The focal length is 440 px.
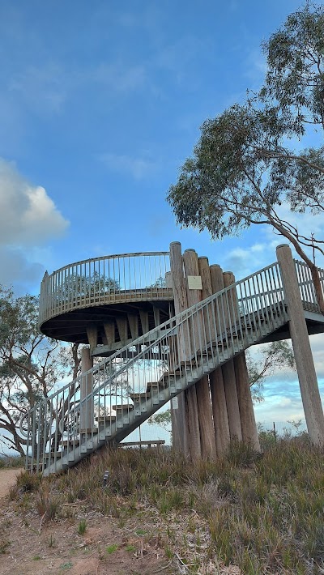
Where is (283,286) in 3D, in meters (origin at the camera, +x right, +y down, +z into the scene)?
(3.31, -0.03, 11.96)

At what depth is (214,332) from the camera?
11094mm

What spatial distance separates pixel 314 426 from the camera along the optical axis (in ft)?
35.2

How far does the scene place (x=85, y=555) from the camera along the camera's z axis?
5090mm

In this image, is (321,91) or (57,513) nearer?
(57,513)

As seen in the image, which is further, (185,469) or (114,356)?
(114,356)

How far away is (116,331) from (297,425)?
551 inches

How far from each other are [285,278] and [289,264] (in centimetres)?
48

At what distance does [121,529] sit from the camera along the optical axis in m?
5.66

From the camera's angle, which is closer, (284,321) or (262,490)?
(262,490)

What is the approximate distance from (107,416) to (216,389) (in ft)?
10.6

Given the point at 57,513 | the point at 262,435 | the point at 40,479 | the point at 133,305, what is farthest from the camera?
the point at 262,435

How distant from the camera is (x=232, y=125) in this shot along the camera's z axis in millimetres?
12523

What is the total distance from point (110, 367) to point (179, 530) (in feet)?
13.9

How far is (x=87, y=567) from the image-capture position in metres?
4.78

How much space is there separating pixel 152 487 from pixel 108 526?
1.10 metres

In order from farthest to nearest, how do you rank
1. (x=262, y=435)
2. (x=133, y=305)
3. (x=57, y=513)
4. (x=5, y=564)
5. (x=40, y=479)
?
(x=262, y=435)
(x=133, y=305)
(x=40, y=479)
(x=57, y=513)
(x=5, y=564)

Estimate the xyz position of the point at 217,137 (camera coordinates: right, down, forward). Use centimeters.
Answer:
(157, -426, 1243)

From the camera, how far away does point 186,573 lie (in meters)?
4.36

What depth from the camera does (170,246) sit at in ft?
39.2

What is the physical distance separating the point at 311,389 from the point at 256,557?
23.8 ft

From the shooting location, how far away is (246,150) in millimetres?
13133

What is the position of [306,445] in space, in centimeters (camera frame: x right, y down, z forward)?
(328, 360, 995)
